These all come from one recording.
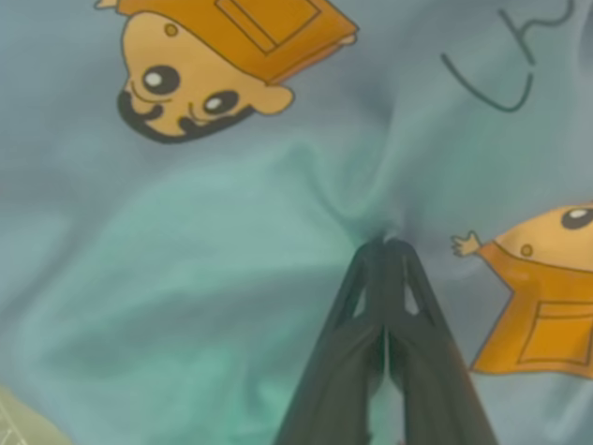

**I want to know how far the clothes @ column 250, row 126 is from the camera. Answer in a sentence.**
The z-distance from the camera to the clothes @ column 250, row 126 is 3.5 inches.

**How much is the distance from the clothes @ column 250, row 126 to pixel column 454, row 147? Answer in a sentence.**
The real-world distance between the clothes @ column 250, row 126 and pixel column 454, row 147 is approximately 1.5 inches.

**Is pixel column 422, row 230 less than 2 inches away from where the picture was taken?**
no

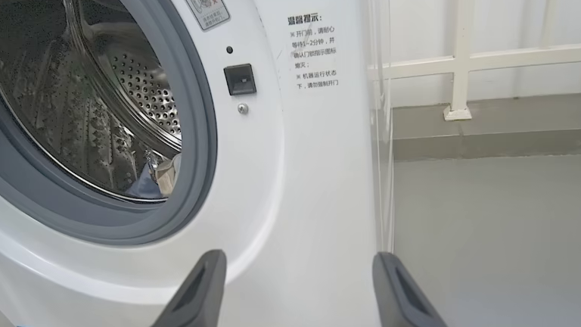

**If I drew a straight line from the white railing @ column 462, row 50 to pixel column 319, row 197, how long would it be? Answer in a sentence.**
Measured point to point, the white railing @ column 462, row 50 and pixel column 319, row 197 are 33.6 inches apart.

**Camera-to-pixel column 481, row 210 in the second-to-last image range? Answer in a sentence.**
Looking through the camera, pixel column 481, row 210 in the second-to-last image is about 3.3 inches away.

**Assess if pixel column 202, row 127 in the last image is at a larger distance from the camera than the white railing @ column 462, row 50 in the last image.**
no

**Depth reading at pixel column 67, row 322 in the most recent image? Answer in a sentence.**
The photo places pixel column 67, row 322 in the most recent image at a depth of 19.6 inches.

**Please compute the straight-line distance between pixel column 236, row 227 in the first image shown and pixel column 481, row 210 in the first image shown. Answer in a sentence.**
The Euclidean distance from pixel column 236, row 227 in the first image shown to pixel column 481, row 210 in the first image shown measures 1.8 inches.

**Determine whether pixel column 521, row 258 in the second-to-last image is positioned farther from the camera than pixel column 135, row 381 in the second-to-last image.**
no

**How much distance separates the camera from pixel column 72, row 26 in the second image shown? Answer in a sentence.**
Measured from the camera, pixel column 72, row 26 in the second image shown is 24.6 inches away.

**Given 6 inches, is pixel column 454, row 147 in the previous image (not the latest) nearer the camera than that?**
yes

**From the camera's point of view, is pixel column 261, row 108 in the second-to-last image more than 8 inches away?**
no

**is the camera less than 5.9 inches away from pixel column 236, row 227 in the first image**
yes

